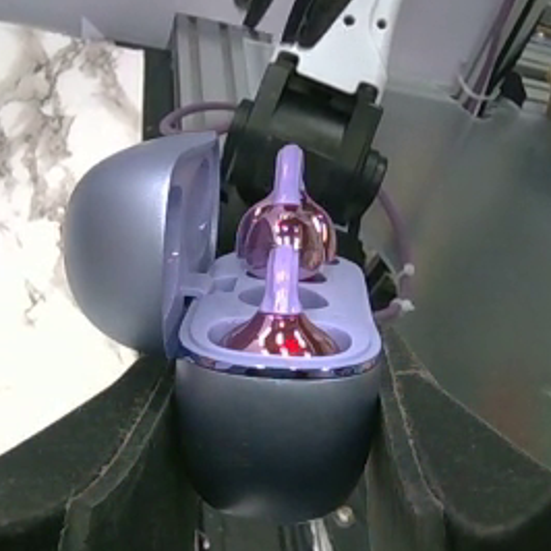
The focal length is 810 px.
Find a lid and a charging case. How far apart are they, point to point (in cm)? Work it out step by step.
Lid: pixel (141, 212), depth: about 11.9 cm
Charging case: pixel (276, 429), depth: about 10.9 cm
Difference in the image plane: about 3.6 cm
Depth difference = 11.9 - 10.9 = 1.0 cm
Straight-line distance = sqrt(difference in the image plane^2 + depth difference^2) = sqrt(3.6^2 + 1.0^2) = 3.7 cm
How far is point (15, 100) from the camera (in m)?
0.59
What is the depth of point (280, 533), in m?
0.41
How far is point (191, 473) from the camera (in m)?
0.10
